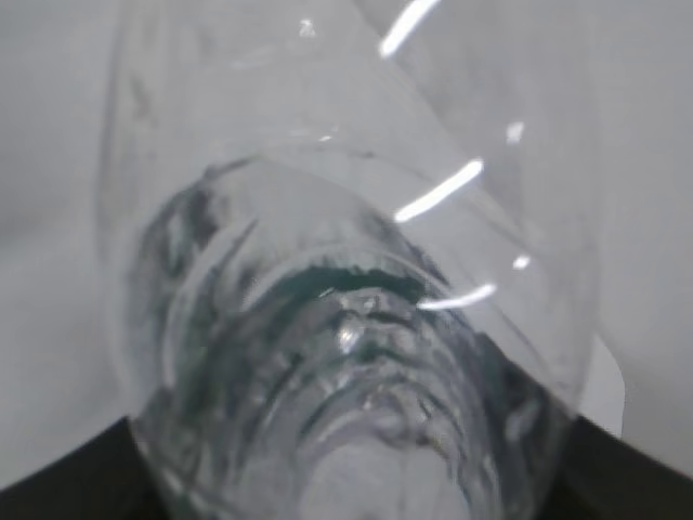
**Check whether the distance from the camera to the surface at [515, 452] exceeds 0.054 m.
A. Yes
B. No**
A

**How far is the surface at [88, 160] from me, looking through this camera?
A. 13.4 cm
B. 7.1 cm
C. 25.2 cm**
C

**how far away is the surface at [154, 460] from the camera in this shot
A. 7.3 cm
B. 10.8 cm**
A

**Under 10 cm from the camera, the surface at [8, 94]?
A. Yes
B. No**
B

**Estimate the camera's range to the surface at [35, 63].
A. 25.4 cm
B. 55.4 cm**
A

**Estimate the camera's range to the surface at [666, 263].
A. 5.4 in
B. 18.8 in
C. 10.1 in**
B

